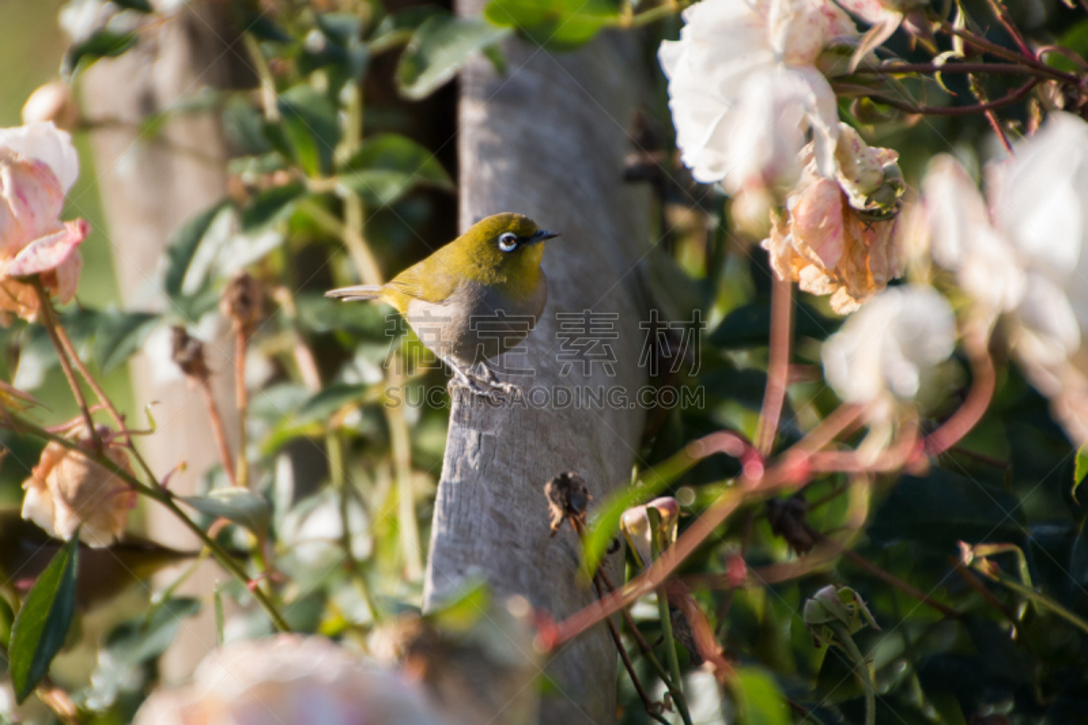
**From this vantage point, how far off is the green leaf at pixel (x=44, y=620)? (Unit: cm)**
41.1cm.

**How far does the green leaf at pixel (x=44, y=620) extend at its longest? (Unit: cm)**
6.3cm.

